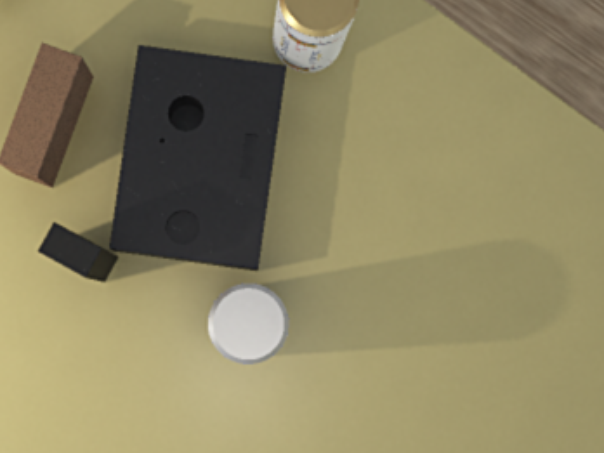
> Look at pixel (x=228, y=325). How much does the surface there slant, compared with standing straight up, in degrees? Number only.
90
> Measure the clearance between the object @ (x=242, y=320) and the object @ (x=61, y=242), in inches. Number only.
4.0
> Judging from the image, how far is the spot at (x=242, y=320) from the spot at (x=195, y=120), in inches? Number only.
8.9
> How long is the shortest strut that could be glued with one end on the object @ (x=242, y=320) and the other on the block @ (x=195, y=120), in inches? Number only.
0.6
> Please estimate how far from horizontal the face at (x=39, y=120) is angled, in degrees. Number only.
0
